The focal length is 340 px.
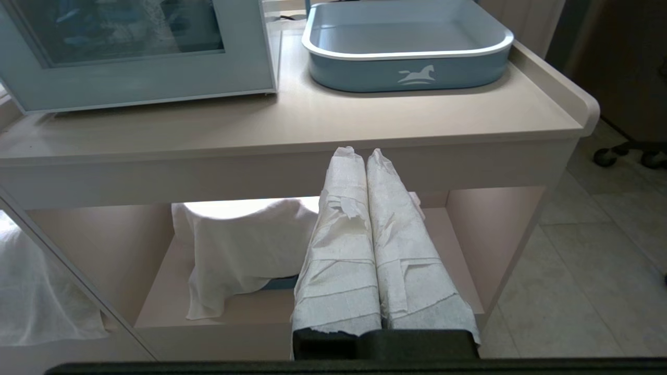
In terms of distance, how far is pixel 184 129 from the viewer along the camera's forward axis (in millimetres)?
472

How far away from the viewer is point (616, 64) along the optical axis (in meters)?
1.857

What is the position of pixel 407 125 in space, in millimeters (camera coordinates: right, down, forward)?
(97, -86, 455)

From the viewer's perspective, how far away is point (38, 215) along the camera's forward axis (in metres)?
0.550

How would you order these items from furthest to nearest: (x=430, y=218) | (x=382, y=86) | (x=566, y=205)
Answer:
(x=566, y=205), (x=430, y=218), (x=382, y=86)

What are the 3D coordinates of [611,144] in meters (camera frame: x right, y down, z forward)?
(1.501, -0.248, 1.822)

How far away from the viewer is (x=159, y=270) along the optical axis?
895 mm

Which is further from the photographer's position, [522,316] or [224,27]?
[522,316]

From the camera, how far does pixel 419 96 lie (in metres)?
0.515

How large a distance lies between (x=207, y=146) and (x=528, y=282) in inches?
51.45

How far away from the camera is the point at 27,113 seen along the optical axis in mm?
500

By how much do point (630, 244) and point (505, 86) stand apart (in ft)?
4.473

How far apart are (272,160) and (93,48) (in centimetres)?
28.9

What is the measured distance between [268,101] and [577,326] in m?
1.306

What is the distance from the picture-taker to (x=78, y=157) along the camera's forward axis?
1.453 feet

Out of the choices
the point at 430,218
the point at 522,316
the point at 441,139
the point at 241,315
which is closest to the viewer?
the point at 441,139

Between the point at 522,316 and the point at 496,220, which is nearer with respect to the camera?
the point at 496,220

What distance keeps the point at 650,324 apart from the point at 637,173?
33.00 inches

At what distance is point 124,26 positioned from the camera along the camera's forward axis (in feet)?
1.459

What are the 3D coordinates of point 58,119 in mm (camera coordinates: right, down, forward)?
(-425, -108, 515)

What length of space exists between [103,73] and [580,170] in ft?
6.524

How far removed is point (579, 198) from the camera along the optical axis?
1.569 meters

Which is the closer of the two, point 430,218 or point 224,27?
point 224,27
